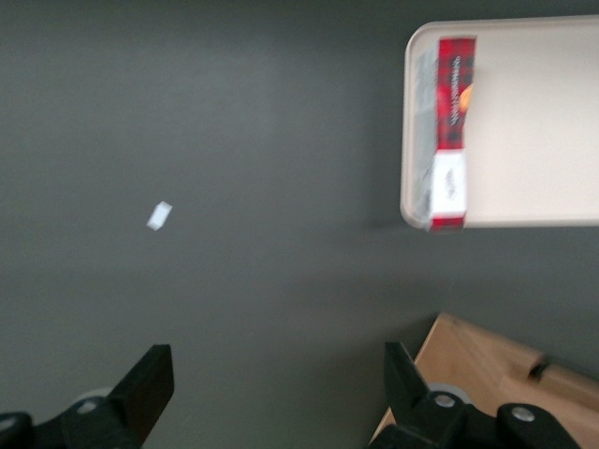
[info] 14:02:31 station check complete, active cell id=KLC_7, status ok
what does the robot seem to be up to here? it looks like it's moving packaged items between containers on a table, though nothing is in its grip yet.
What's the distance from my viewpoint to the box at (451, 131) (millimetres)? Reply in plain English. About 427 millimetres from the camera.
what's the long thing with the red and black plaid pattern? a plaid product package
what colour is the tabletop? the tabletop is dark grey.
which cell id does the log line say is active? the active cell id is KLC_7.
